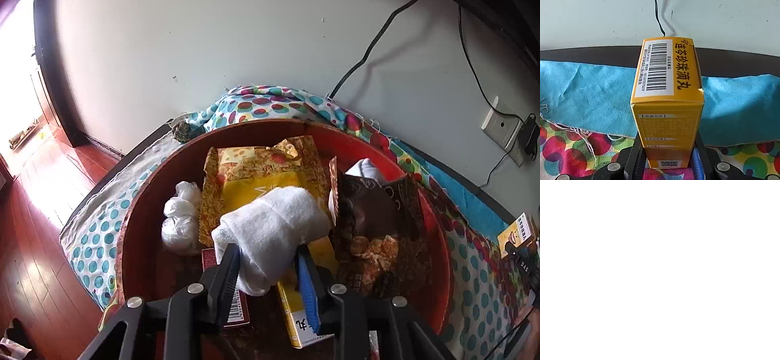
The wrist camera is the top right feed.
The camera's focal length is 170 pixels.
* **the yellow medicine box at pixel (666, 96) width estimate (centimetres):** 2.9
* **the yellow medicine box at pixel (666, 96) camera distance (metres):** 0.067
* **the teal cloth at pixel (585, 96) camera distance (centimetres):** 17.3
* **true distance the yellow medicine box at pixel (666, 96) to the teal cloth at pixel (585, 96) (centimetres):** 14.0
